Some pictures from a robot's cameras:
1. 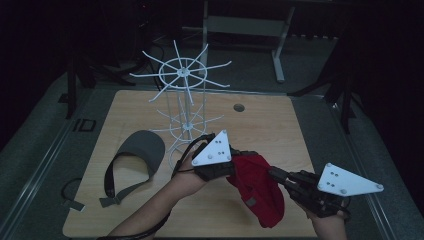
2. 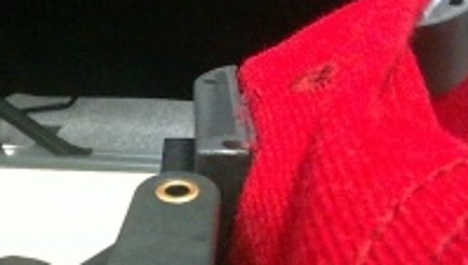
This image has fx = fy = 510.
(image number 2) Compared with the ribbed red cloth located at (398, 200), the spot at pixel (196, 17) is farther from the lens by 1149 millimetres.
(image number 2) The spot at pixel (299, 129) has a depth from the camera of 86 millimetres.
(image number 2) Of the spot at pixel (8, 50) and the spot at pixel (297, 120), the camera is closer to the spot at pixel (297, 120).
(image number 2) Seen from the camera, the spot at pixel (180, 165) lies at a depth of 95 millimetres.
